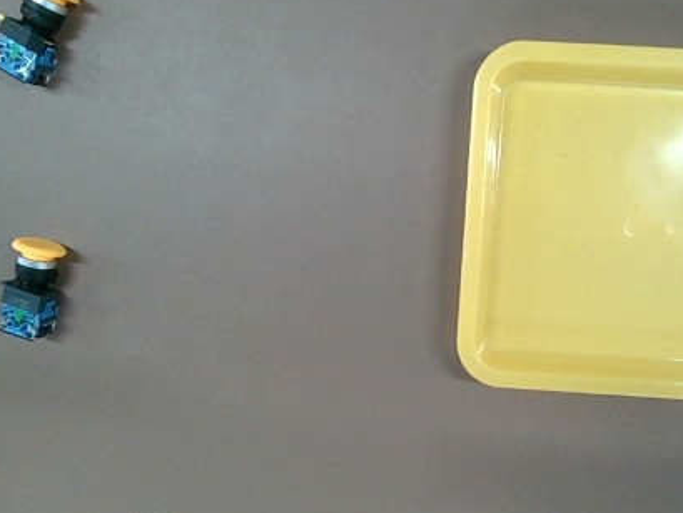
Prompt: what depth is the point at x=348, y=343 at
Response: Roughly 54.4 cm from the viewpoint.

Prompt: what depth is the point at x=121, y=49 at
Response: Roughly 55.3 cm from the viewpoint.

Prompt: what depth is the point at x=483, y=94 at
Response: Roughly 49.5 cm from the viewpoint.

